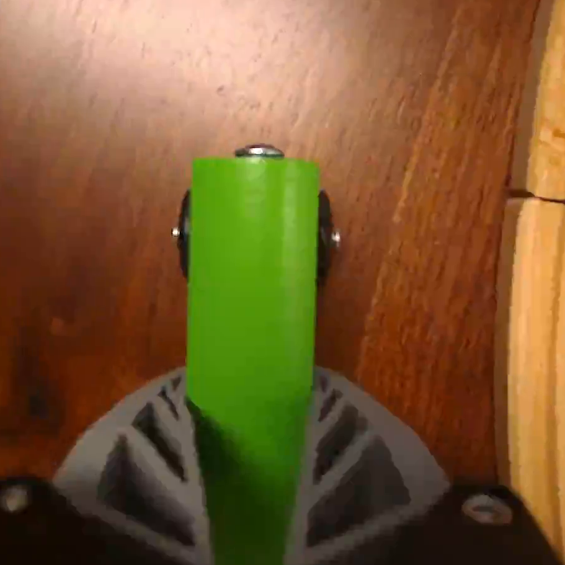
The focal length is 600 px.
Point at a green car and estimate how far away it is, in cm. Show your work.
Location: (252, 290)
Endpoints: (186, 354), (314, 374)
Size in the image = √((314 - 186)² + (374 - 354)²) = 130 px
True size ≈ 2.3 cm
Depth = focal length × true size / size in the image = 600 × 2.3 / 130 = 10.6 cm
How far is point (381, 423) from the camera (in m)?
0.097
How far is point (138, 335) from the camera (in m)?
0.135
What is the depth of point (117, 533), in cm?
7.4
